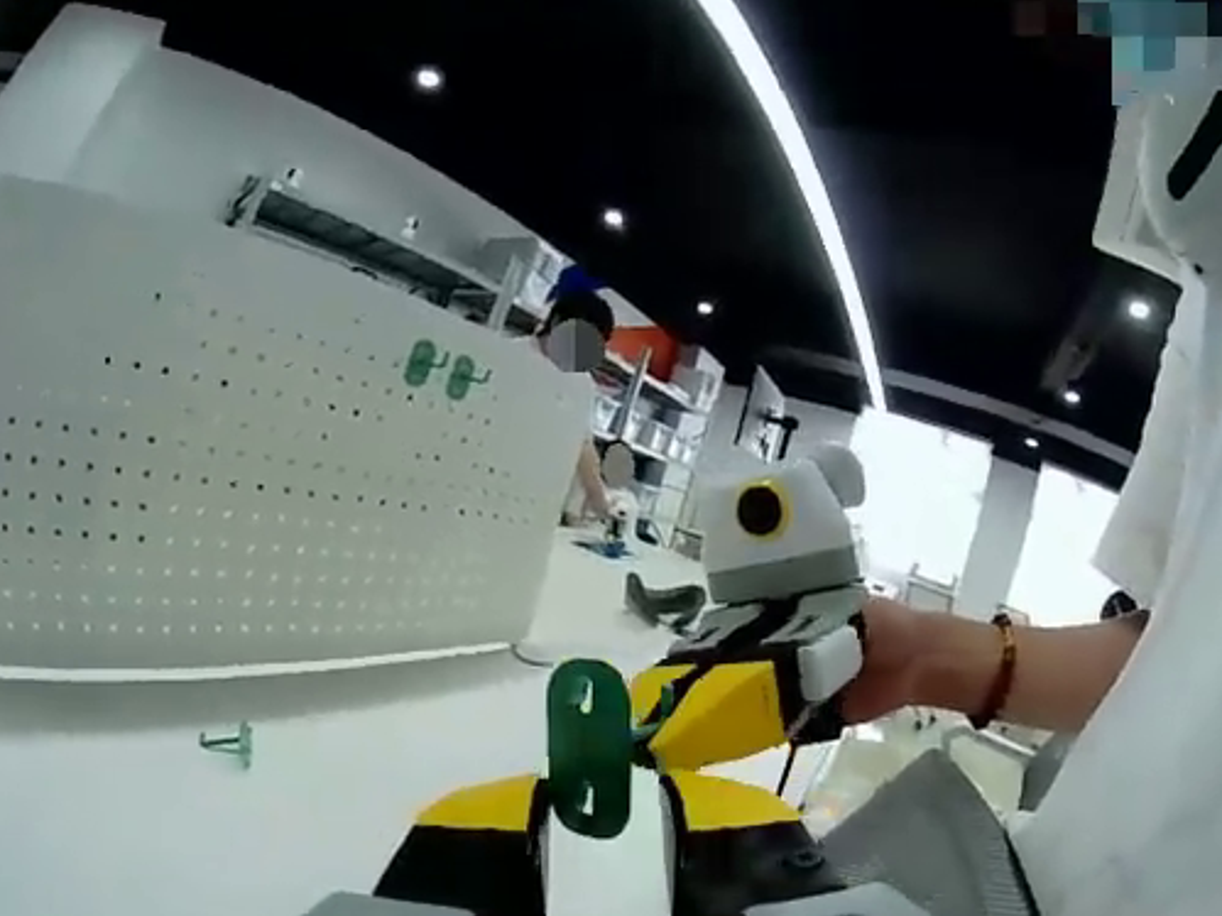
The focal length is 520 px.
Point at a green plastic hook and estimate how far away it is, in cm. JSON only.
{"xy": [591, 740], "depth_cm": 10.3}
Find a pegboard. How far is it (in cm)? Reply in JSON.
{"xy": [194, 466], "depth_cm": 31.1}
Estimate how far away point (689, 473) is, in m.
5.144
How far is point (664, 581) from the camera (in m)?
1.472
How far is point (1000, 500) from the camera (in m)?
4.310
